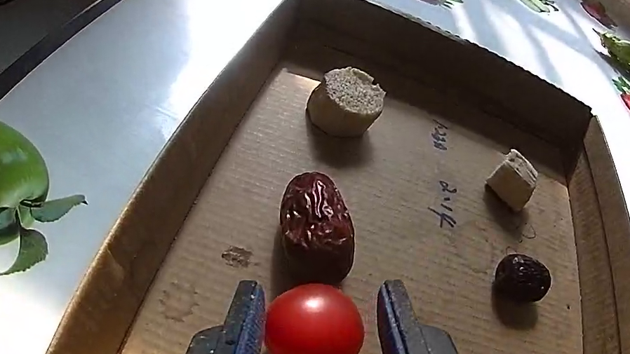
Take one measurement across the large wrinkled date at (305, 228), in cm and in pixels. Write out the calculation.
Actual size ≈ 2.6 cm
Edge pixels: (279, 228), (354, 228)
Size in the image = 354 − 279 = 75 px
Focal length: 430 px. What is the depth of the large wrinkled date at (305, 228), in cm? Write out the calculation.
Distance from the camera = focal length × actual size ÷ size in the image = 430 × 2.6 ÷ 75 = 14.9 cm
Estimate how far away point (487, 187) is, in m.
0.215
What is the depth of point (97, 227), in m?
0.149
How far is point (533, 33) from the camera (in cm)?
37.5
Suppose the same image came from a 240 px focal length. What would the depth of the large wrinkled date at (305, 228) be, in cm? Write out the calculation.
Distance from the camera = focal length × actual size ÷ size in the image = 240 × 2.6 ÷ 75 = 8.3 cm
